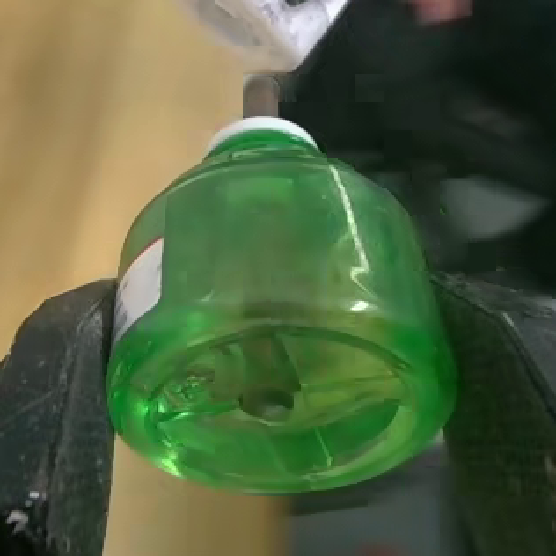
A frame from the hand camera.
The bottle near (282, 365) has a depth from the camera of 8.1cm.
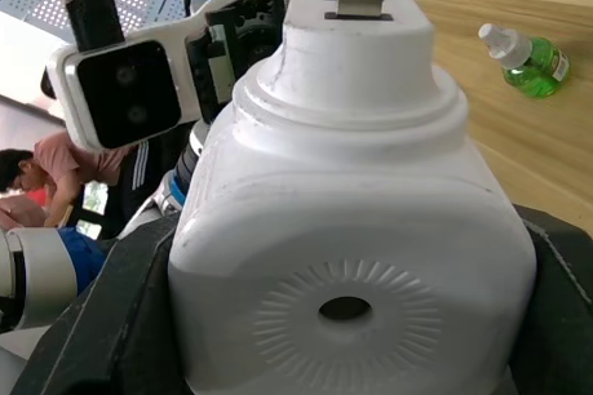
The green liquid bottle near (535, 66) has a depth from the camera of 38.8cm.
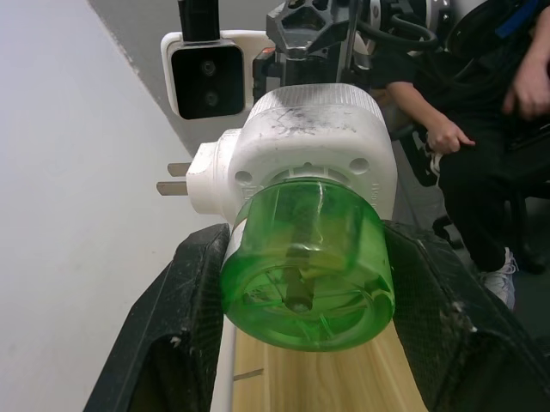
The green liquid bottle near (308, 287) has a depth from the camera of 7.4cm.
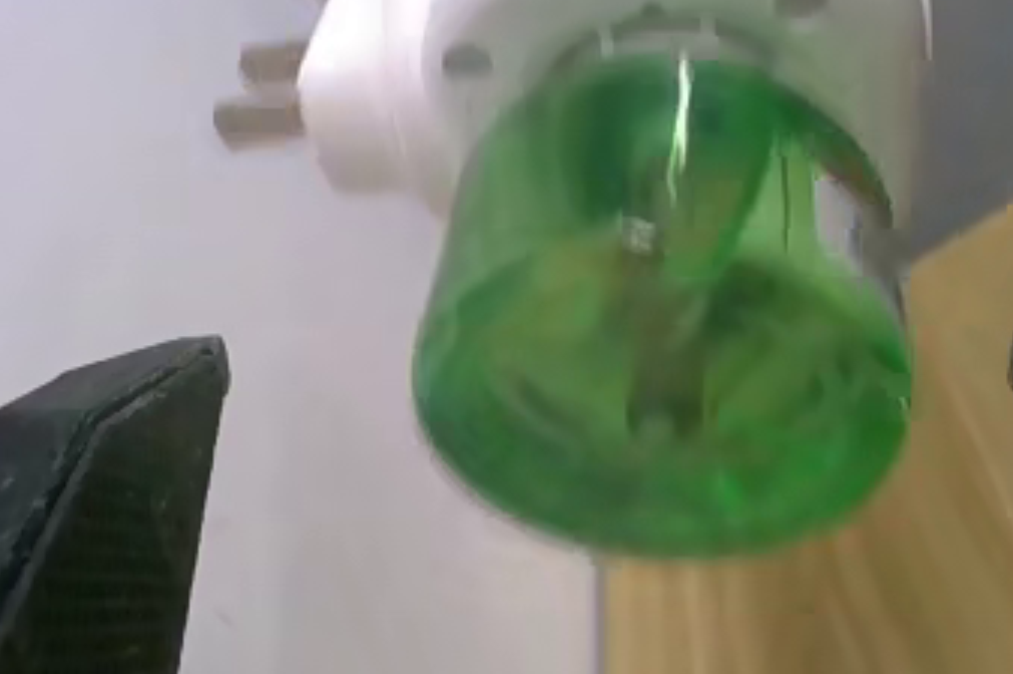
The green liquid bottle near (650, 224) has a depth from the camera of 10.1cm.
